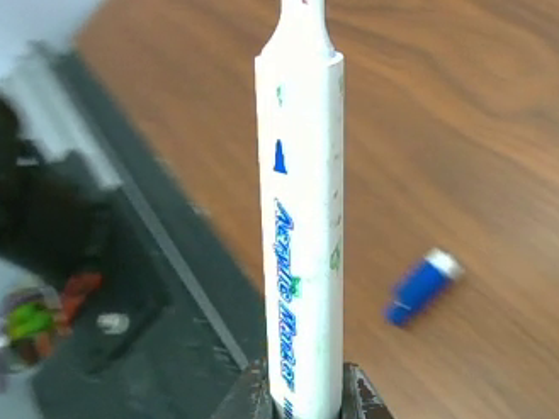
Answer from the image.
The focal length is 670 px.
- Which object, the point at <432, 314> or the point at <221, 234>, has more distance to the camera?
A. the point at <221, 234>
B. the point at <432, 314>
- A
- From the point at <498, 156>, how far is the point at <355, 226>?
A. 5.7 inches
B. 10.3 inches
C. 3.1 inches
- C
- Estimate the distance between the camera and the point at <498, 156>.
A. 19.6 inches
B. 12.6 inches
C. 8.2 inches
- B
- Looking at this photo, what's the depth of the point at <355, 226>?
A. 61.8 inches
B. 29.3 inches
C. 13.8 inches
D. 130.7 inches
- C
